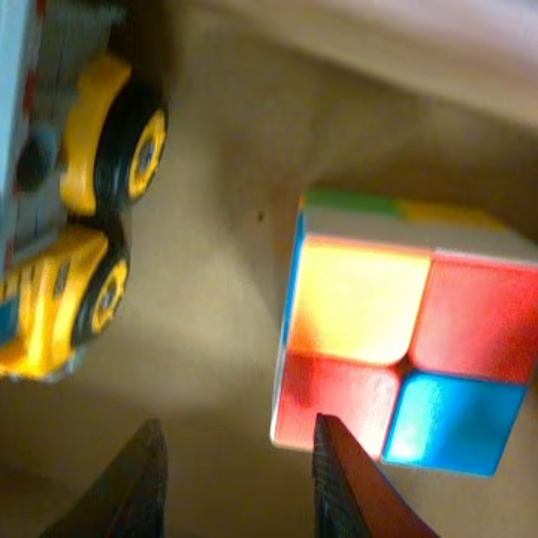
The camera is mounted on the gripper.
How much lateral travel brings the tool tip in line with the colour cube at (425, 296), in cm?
That's 4.0 centimetres to the right.
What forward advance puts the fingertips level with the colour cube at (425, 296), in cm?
Around 1.4 centimetres to go.
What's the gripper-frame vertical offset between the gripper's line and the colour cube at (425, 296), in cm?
Around 2.6 centimetres up, I think.
